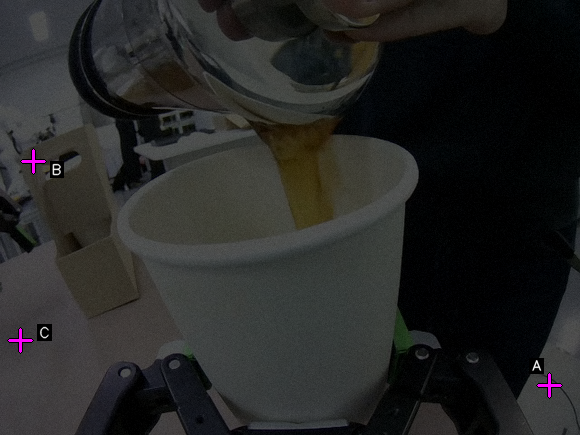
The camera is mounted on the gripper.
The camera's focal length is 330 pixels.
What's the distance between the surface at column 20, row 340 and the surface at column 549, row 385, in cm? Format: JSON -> {"answer_cm": 154.0}
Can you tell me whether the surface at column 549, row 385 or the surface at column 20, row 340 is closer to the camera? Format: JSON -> {"answer": "surface at column 20, row 340"}
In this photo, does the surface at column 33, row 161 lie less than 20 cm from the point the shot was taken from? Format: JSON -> {"answer": false}
